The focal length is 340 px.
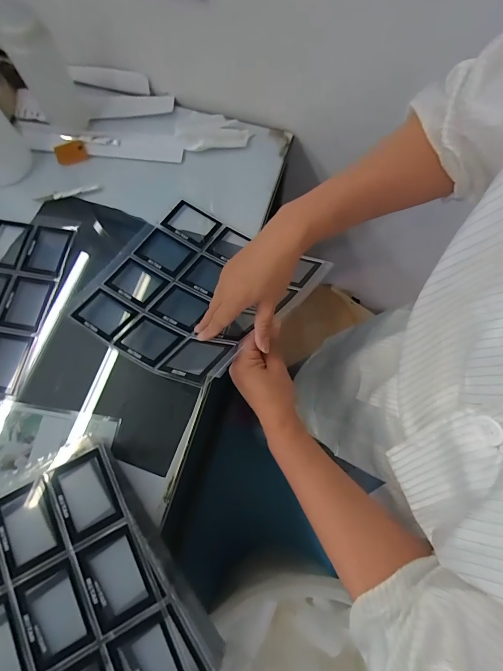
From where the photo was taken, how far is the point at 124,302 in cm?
51.0

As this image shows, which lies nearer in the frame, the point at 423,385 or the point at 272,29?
the point at 423,385

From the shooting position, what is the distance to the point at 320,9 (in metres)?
0.399

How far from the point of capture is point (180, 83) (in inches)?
24.25

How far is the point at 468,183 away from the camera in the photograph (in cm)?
31.8

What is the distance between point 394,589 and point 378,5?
0.579 meters

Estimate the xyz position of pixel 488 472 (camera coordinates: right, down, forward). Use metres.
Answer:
(0.136, 0.079, 0.195)

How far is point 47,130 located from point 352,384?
692 millimetres

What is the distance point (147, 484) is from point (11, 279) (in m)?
0.378

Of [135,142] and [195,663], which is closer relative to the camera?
[195,663]

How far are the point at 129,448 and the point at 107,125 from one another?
0.573 meters

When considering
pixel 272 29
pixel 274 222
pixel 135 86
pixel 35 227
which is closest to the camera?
pixel 274 222

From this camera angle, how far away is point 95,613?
35.8 cm

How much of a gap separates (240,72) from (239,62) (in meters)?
0.016

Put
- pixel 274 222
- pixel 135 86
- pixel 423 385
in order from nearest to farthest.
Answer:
pixel 423 385 < pixel 274 222 < pixel 135 86

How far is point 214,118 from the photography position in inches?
24.54

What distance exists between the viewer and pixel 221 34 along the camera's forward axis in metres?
0.497

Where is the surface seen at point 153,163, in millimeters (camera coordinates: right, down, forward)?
(-178, -313, 620)

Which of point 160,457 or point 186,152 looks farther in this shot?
point 186,152

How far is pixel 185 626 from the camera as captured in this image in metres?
0.363

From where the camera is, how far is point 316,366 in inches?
23.26

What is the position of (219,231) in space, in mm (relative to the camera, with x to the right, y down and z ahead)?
(-54, -173, 564)

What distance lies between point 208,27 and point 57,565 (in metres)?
0.730
